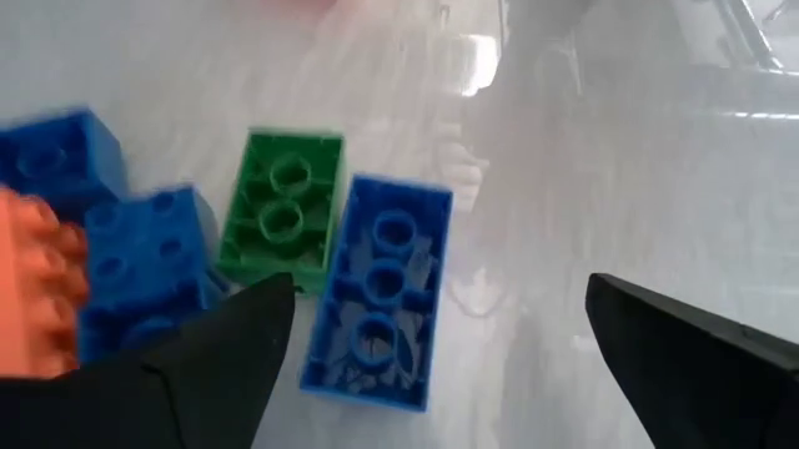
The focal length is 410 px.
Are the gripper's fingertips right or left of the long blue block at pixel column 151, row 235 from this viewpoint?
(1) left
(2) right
(2)
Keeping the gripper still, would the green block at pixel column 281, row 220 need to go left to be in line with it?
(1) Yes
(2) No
(2)
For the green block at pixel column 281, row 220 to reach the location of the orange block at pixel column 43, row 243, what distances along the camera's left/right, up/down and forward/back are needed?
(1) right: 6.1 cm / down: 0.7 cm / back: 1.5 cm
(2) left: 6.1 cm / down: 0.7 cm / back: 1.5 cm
(2)
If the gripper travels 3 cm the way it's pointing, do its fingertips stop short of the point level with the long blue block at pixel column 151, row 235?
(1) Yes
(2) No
(2)
